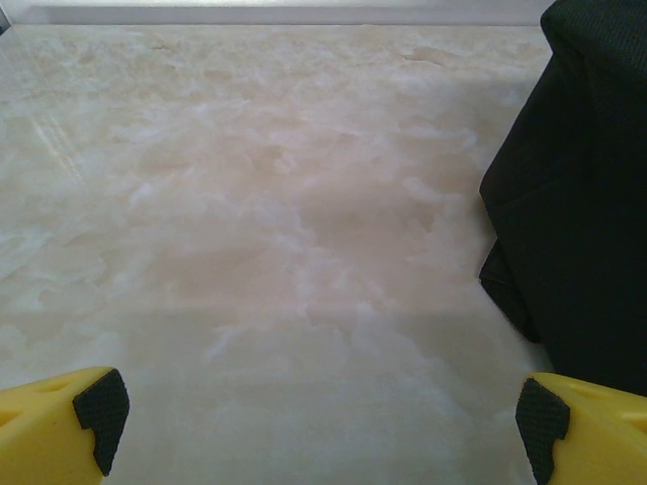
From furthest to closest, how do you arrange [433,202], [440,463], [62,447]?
[433,202]
[440,463]
[62,447]

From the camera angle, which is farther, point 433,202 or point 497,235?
point 433,202

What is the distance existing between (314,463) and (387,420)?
3.1cm

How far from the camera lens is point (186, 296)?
0.18 m

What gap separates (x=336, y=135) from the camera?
0.26 meters

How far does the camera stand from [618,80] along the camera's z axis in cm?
11.2

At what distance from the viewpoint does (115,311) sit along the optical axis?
0.18 metres

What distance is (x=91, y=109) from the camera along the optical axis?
27.3 centimetres

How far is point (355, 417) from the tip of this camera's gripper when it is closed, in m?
0.06

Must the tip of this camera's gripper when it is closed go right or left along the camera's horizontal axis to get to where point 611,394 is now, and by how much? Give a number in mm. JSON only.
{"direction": "right", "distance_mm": 57}

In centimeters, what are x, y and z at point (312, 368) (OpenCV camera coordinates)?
(-0.2, 4.9, 16.0)

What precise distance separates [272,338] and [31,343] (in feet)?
0.33

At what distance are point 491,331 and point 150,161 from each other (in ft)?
0.68

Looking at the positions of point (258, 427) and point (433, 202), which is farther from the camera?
point (433, 202)

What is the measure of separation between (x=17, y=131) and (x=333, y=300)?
0.24m

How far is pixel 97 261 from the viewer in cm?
19.3

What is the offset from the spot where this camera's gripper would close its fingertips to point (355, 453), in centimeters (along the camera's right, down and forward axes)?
(1.3, 4.0, 4.7)

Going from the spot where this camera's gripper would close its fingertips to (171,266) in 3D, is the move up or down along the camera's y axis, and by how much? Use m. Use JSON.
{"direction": "up", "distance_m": 0.024}

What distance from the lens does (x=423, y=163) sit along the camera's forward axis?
0.24 metres

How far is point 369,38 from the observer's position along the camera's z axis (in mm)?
340

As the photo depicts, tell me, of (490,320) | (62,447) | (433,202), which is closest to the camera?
(62,447)

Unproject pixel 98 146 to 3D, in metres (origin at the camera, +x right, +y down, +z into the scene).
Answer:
(-0.137, -0.063, 0.248)

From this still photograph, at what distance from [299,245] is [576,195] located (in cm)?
11.8

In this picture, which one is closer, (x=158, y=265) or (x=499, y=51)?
(x=158, y=265)

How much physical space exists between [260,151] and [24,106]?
177mm

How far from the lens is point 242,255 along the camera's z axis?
0.20m

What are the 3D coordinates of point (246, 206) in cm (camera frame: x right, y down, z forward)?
(-3.8, -2.1, 21.6)
